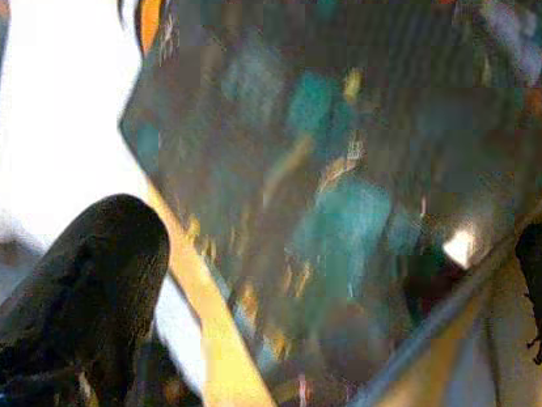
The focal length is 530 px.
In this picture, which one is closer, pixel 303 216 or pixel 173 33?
pixel 303 216

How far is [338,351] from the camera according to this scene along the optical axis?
0.126 metres

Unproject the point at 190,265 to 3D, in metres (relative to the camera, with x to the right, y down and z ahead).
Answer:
(-0.028, 0.021, 0.187)

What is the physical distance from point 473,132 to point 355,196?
0.110 feet

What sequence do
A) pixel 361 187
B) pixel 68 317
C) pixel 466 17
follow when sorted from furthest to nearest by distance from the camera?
pixel 361 187 → pixel 466 17 → pixel 68 317

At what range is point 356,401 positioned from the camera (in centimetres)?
12.0

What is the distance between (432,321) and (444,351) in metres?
0.016

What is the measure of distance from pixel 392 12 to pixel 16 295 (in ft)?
0.290

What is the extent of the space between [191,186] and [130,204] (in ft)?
0.276

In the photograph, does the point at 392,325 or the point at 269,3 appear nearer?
the point at 392,325

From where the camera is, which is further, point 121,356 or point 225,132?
point 225,132

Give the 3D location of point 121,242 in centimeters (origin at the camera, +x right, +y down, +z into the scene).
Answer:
(-2.3, 0.6, 8.4)

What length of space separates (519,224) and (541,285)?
1.2 centimetres

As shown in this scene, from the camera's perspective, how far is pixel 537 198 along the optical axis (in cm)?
9.0

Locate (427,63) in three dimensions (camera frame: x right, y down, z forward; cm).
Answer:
(3.2, -2.8, 10.5)

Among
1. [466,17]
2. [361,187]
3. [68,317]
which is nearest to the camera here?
[68,317]

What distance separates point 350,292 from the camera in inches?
4.88

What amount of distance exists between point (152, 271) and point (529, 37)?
76 mm

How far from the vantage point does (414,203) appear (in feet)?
0.358

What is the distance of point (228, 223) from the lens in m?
0.164

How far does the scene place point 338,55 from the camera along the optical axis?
0.124 meters

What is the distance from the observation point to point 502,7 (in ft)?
0.298

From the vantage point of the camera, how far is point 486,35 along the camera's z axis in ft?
0.308
